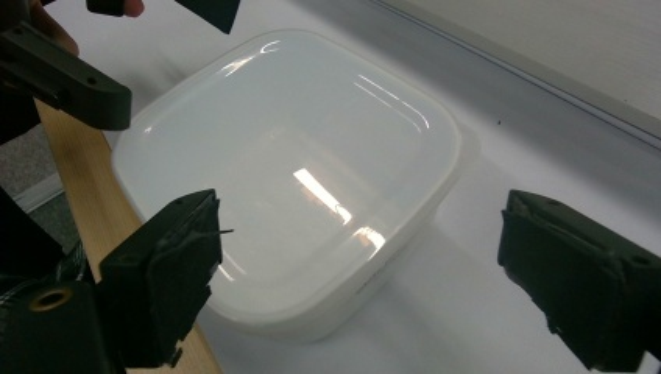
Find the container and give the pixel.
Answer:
[289,164]

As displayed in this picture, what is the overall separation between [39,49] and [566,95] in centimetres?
25.7

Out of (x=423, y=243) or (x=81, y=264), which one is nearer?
(x=423, y=243)

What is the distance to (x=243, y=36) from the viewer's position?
284 mm

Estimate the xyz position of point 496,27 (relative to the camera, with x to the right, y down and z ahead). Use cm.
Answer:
(11.2, -10.7, 22.7)

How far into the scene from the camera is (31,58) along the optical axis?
0.377 feet

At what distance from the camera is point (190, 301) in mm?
70

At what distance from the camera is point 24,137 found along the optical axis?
125.0 centimetres

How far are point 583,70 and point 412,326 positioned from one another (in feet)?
0.581

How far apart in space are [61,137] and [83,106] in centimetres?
20.4

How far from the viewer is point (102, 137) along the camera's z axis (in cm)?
26.7

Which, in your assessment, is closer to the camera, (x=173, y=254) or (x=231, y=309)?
(x=173, y=254)

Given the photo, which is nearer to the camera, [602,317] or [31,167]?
[602,317]

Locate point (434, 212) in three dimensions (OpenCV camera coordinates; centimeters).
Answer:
(5.3, 1.3, 17.4)

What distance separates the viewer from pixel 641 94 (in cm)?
18.2

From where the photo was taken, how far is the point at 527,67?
0.690ft

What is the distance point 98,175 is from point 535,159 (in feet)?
0.954

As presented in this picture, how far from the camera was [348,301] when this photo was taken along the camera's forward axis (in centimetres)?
16.1
